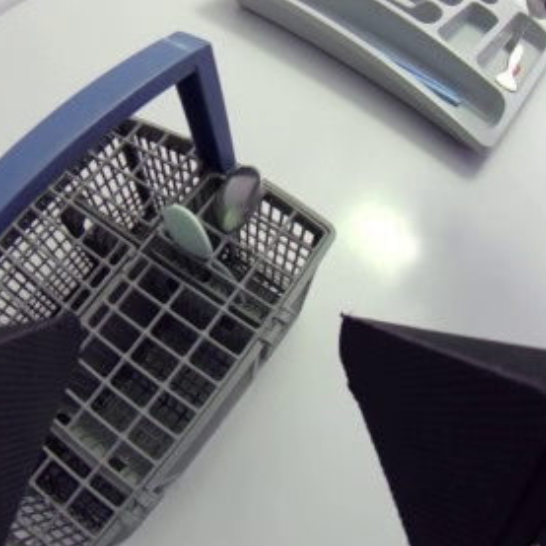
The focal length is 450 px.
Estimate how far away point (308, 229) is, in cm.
21.6
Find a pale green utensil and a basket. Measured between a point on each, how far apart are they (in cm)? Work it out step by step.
Pale green utensil: pixel (186, 229), depth ≈ 19.4 cm
Basket: pixel (168, 353), depth ≈ 19.0 cm
Gap across the image ≈ 5.6 cm
Depth gap = 19.4 - 19.0 = 0.4 cm
Total distance = √(gap across the image² + depth gap²) = √(5.6² + 0.4²) = 5.6 cm
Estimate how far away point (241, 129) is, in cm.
40.4
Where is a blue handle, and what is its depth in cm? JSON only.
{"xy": [54, 166], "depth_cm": 12.4}
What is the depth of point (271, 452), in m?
0.26
